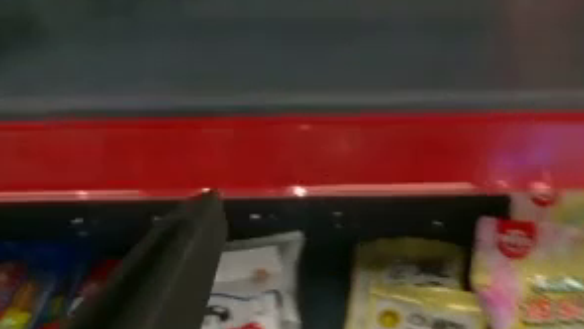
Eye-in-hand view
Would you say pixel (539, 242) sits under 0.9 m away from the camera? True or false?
true
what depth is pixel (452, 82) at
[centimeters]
around 32.2 cm
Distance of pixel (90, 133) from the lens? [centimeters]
around 34.0 cm
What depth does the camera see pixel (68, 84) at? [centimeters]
around 37.1 cm
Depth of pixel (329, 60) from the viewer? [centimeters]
around 35.7 cm
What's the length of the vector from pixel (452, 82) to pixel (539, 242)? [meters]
around 0.291 m
